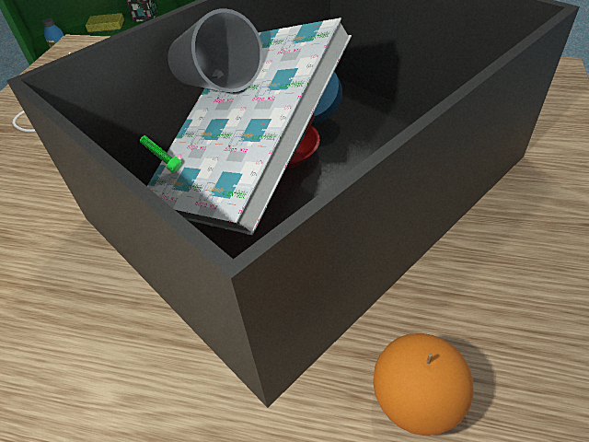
does the camera sit more than 21 centimetres from the bolt at x=170, y=161
yes
Find the distance between the spot at pixel x=510, y=160 and the camera. [centimetres]
around 50.5 centimetres
Which one is more distant from the lens: the book at x=250, y=130 or the cup at x=218, y=51?
the cup
what is distance of the spot at pixel x=30, y=261 to the camera
[centimetres]
around 48.0 centimetres
So how far away from us is the spot at pixel x=479, y=309 in this picture? [centimetres]
around 40.7 centimetres
need distance the book at x=250, y=130 to the bolt at x=170, y=161
[centimetres]
around 7.8 centimetres
Range to the spot at pixel x=380, y=427? [centimetres]
around 34.6 centimetres
What depth does the camera see the spot at pixel x=17, y=250 at? [centimetres]
around 49.1 centimetres
